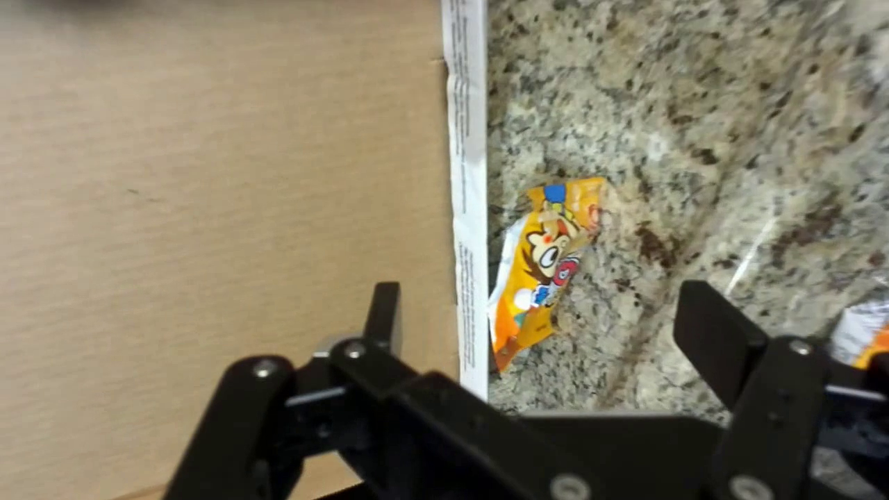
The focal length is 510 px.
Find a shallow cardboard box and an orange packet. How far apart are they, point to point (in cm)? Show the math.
Shallow cardboard box: at (278, 185), depth: about 24.6 cm
Orange packet: at (544, 267), depth: about 29.3 cm
Gap across the image: about 14.4 cm
Depth gap = 29.3 - 24.6 = 4.7 cm
Straight-line distance = sqrt(gap across the image^2 + depth gap^2) = sqrt(14.4^2 + 4.7^2) = 15.1 cm
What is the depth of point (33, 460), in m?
0.276
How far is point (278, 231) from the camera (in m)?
0.257
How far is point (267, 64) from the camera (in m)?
0.218
